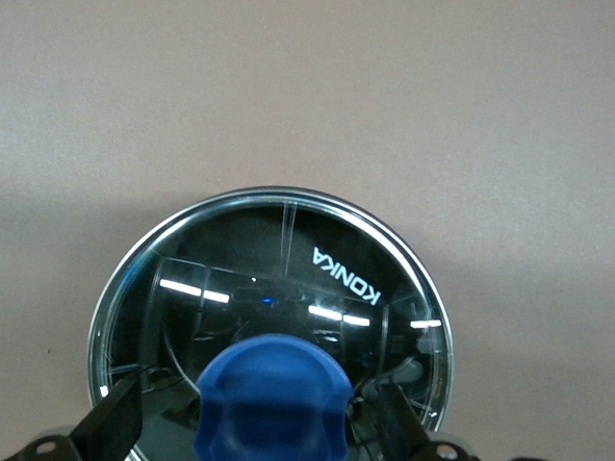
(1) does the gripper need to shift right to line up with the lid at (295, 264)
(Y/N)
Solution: Y.
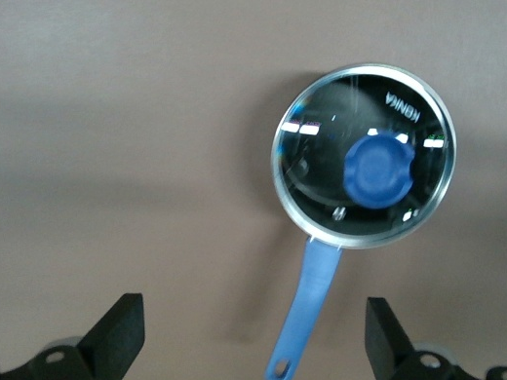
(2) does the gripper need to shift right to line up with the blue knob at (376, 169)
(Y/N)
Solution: Y.
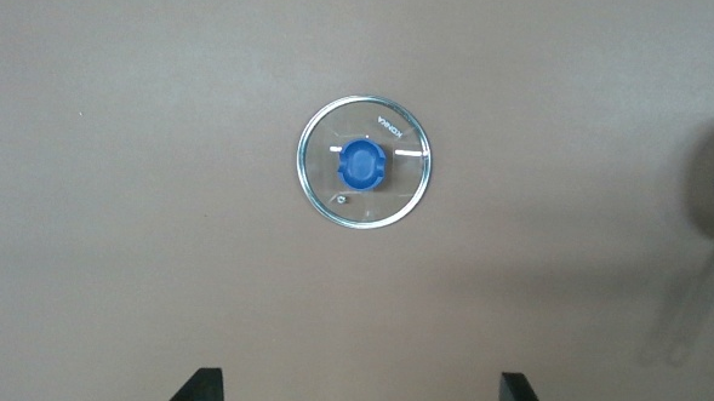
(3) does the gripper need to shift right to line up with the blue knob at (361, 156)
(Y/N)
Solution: N.
